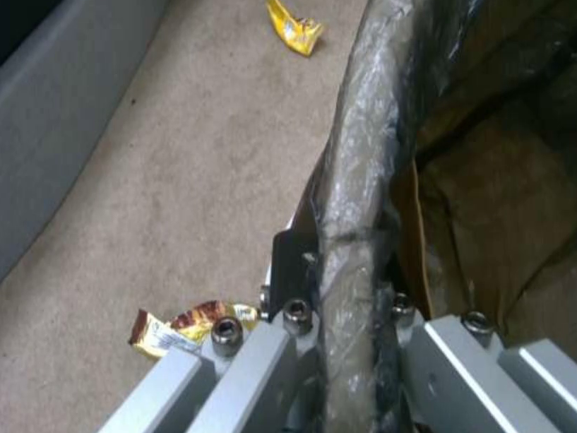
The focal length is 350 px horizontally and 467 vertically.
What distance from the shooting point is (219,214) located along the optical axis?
59.1 cm

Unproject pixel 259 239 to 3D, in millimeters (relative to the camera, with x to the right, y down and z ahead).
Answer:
(-47, 28, 557)

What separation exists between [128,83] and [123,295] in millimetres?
437

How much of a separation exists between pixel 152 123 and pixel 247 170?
0.251 m

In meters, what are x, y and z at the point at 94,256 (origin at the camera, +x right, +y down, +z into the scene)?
(-0.333, 0.052, 0.575)

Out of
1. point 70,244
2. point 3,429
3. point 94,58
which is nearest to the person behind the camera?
point 3,429

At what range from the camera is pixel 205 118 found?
0.721 meters

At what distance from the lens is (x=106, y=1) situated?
0.702m

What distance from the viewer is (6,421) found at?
1.486ft

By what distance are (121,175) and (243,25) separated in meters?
0.431

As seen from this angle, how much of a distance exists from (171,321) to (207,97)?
1.368 feet

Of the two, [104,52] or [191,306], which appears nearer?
[191,306]

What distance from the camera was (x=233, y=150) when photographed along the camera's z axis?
664 millimetres

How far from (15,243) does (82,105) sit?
8.95 inches

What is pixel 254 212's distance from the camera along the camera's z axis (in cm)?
58.4

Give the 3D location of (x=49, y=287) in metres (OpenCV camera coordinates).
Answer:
(-0.399, 0.089, 0.555)

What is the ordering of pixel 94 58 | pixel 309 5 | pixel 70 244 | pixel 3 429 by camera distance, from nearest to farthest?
pixel 3 429
pixel 70 244
pixel 94 58
pixel 309 5

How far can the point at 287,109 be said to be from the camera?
70.5cm

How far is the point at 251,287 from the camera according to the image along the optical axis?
51.4cm

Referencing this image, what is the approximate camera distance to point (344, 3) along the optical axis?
881 millimetres

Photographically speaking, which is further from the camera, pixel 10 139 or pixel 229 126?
pixel 229 126

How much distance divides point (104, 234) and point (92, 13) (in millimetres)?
336

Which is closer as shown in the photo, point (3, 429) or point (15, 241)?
point (3, 429)
